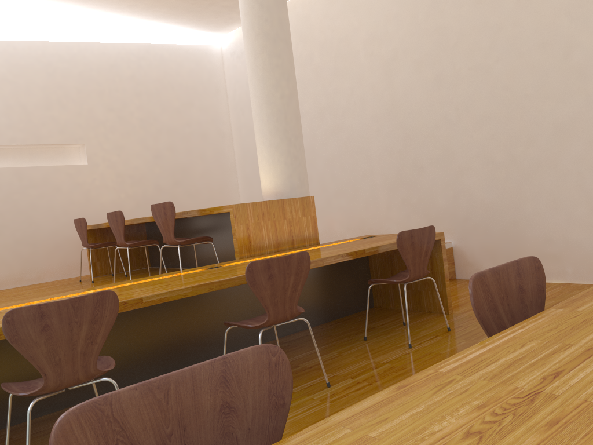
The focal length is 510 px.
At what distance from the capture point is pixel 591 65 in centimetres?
402

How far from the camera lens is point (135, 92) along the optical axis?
694 cm

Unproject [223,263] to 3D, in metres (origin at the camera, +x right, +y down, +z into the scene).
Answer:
(-0.48, 0.27, 3.36)

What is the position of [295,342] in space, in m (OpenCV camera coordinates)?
(-0.01, 0.82, 3.49)

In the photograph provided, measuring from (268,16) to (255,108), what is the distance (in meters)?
0.78

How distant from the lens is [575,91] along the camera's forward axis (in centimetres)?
413

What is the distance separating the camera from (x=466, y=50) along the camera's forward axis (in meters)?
4.81

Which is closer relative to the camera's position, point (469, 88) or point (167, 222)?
point (167, 222)

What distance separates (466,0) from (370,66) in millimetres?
1247

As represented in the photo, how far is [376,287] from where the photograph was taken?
427 cm

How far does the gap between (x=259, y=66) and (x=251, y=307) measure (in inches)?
83.8

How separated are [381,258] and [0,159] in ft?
15.5

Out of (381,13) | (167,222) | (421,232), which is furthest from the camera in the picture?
(381,13)

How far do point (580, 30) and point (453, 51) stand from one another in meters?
1.14

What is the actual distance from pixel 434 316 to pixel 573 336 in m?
2.82

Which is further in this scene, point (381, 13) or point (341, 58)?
point (341, 58)

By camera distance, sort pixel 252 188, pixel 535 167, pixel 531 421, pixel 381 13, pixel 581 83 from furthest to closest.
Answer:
pixel 252 188 > pixel 381 13 > pixel 535 167 > pixel 581 83 > pixel 531 421

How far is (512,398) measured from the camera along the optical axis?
0.75m

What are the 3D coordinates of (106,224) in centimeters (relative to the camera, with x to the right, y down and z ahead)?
(-199, 2, 539)

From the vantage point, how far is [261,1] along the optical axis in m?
4.39

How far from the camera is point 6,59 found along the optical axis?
5963mm

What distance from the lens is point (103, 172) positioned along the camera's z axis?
6616mm

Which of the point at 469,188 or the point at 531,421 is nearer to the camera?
the point at 531,421
